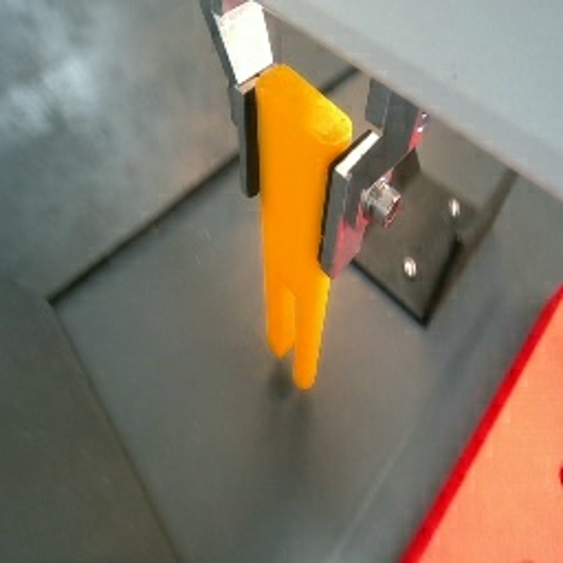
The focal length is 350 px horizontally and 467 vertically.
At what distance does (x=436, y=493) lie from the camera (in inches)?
8.37

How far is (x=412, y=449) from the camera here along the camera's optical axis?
0.225m

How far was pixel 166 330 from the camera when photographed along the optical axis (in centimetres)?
27.2

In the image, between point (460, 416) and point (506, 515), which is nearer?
point (506, 515)

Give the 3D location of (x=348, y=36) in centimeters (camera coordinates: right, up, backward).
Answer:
(1.7, 4.3, -7.9)

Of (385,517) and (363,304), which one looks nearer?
(385,517)

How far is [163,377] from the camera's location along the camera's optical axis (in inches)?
9.98

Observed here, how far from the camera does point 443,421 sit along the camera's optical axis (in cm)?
23.4

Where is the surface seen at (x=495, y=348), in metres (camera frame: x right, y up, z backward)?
(0.168, -0.037, -0.259)

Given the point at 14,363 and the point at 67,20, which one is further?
the point at 67,20

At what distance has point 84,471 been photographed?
0.195 m

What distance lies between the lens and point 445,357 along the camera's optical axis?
256 mm

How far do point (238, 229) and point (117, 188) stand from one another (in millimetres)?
110

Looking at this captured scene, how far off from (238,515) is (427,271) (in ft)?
0.664

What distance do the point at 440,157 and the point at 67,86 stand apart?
363 mm

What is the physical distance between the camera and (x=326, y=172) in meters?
0.117

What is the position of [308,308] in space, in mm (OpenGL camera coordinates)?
(17, -9, -171)

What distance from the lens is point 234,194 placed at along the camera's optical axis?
1.133 ft

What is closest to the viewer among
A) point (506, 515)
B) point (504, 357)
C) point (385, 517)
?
point (506, 515)

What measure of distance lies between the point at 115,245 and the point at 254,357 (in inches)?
5.83

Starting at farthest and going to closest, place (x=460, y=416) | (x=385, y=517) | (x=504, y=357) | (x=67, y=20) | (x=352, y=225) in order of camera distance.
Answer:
(x=67, y=20), (x=504, y=357), (x=460, y=416), (x=385, y=517), (x=352, y=225)

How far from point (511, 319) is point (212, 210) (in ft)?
0.879

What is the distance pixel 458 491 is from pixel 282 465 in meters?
0.102
